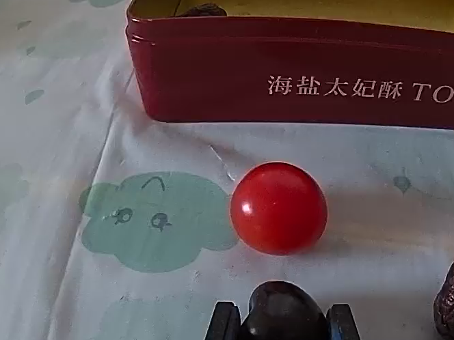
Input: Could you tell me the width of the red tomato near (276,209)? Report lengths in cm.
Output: To fit around the red tomato near (276,209), the fingers should spread 3.0 centimetres.
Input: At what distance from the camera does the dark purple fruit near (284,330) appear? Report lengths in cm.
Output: The z-distance from the camera to the dark purple fruit near (284,330) is 10.9 centimetres.
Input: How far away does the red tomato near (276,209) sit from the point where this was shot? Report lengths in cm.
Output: In this image, the depth of the red tomato near (276,209) is roughly 12.8 centimetres.
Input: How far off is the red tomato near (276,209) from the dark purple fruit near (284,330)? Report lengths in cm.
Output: A string stretched from the dark purple fruit near (284,330) to the red tomato near (276,209) would measure 3.7 centimetres.
